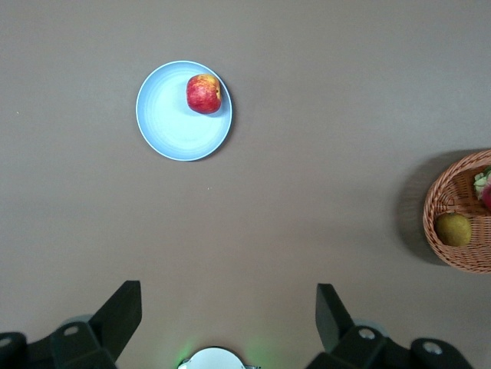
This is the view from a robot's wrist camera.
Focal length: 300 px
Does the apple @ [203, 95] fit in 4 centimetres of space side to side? No.
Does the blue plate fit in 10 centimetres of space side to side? No.
